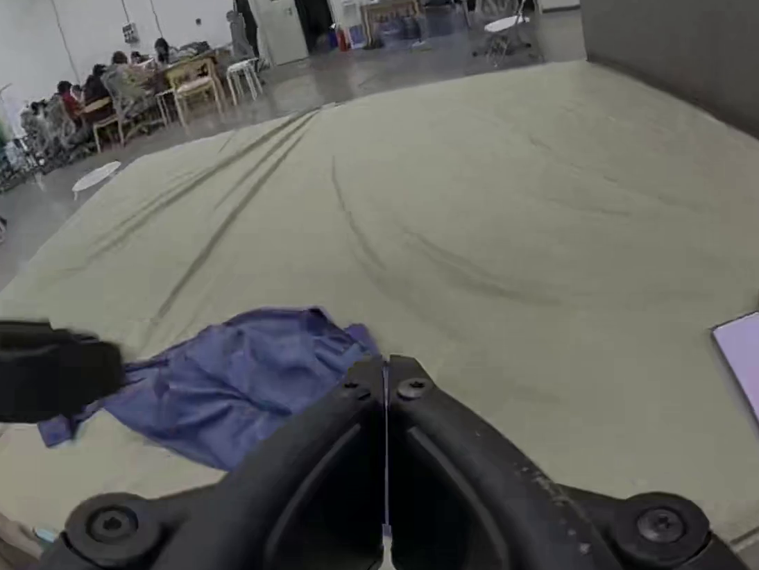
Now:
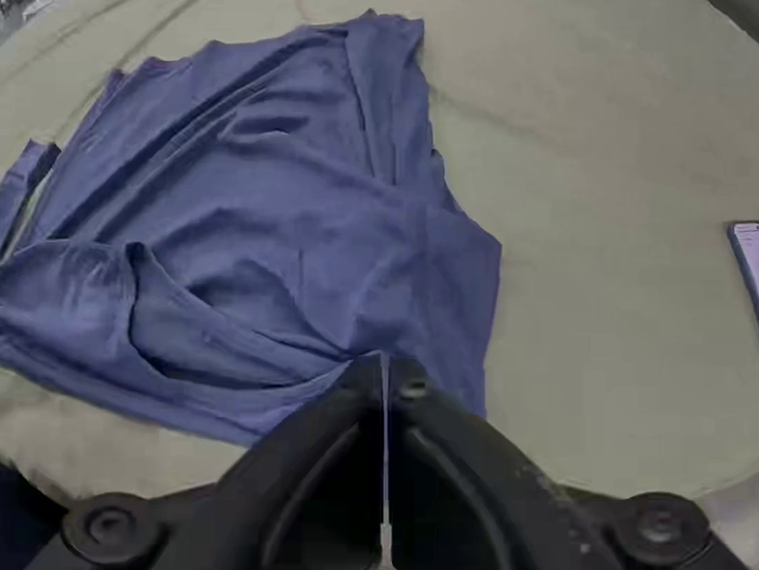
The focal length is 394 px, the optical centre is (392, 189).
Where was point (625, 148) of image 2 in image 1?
[620, 287]
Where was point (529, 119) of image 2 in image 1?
[542, 281]
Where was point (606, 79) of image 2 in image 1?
[601, 227]
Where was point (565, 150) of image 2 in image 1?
[572, 301]
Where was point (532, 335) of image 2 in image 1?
[560, 444]
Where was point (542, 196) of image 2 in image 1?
[558, 343]
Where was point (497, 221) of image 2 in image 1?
[527, 369]
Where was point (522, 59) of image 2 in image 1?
[532, 227]
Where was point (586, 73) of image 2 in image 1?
[584, 226]
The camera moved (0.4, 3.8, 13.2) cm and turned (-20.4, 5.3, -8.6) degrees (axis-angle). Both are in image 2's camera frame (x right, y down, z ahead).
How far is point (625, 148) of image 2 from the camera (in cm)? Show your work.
In image 1: (620, 287)
Lens distortion: too large to triangulate
Depth by eye ≈ 34.5 cm
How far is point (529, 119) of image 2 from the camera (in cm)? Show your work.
In image 1: (542, 281)
Lens distortion: too large to triangulate
Depth by eye ≈ 37.6 cm
